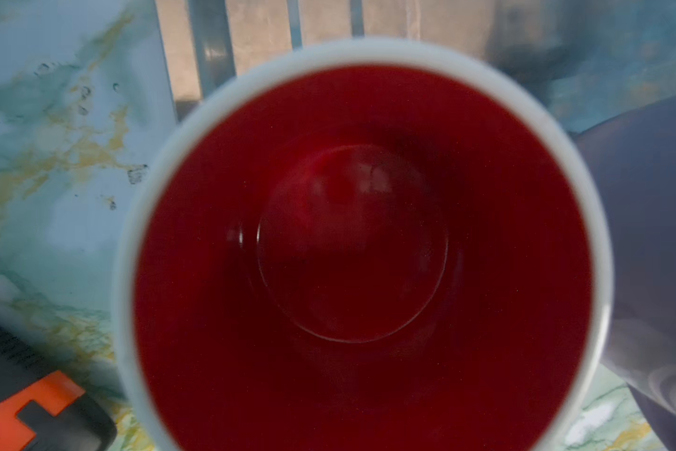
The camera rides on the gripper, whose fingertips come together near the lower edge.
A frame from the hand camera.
The lateral move that lines the hand up with the orange-and-black knife is 119 millimeters left.
The along-axis distance from the fingertips to the orange-and-black knife works out to 12 millimeters.
